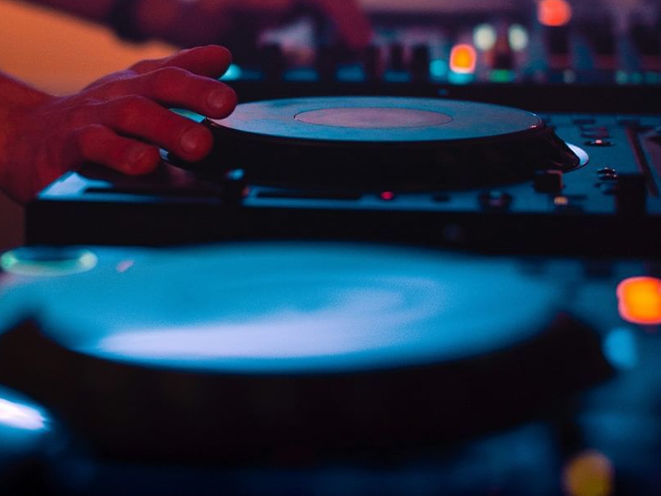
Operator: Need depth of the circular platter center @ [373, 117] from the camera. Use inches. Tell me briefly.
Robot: The circular platter center @ [373, 117] has a depth from the camera of 22.2in.
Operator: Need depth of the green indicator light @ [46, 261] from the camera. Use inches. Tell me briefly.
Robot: The green indicator light @ [46, 261] has a depth from the camera of 15.9in.
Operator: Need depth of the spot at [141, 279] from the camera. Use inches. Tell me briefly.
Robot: The spot at [141, 279] has a depth from the camera of 15.5in.
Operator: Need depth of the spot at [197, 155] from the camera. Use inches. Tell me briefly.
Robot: The spot at [197, 155] has a depth from the camera of 19.4in.
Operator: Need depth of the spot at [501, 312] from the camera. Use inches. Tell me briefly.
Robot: The spot at [501, 312] has a depth from the camera of 14.6in.
